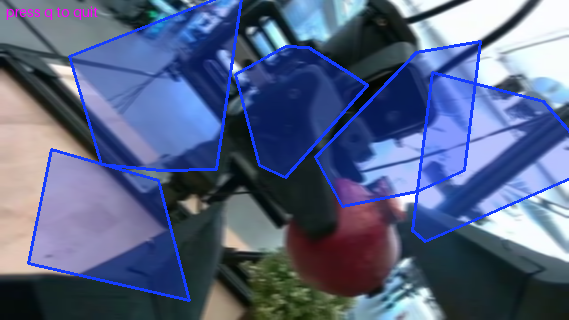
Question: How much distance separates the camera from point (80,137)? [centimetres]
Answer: 51.4

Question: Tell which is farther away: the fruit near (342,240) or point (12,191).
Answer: point (12,191)

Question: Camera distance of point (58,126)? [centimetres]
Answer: 50.2

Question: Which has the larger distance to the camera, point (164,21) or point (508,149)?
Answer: point (164,21)

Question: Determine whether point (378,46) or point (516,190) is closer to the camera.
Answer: point (378,46)

